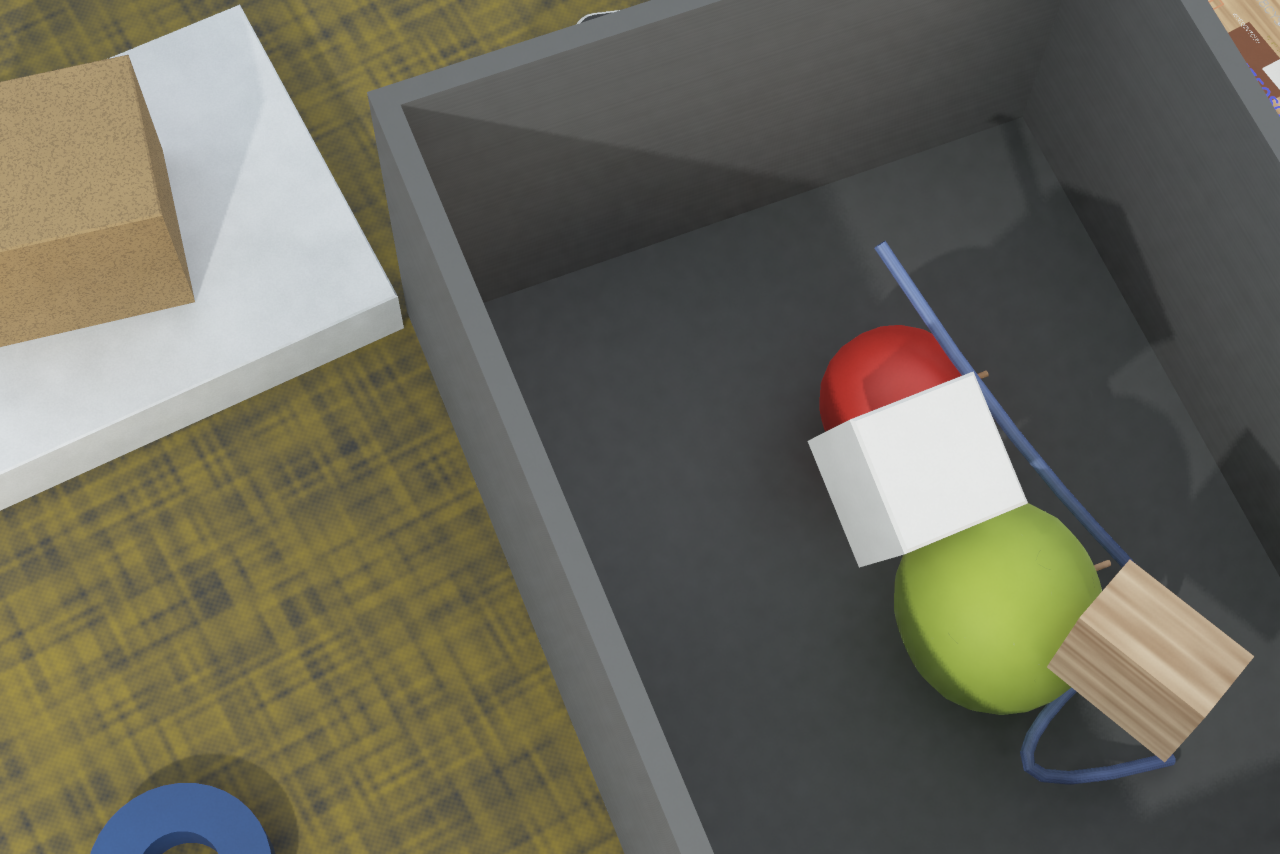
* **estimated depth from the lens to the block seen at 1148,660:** 28in
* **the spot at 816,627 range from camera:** 33in
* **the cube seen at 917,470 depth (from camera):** 28in
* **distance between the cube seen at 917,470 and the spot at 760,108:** 8in
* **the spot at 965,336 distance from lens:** 35in
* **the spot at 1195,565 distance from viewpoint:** 33in
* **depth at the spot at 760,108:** 33in
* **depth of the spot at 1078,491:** 34in
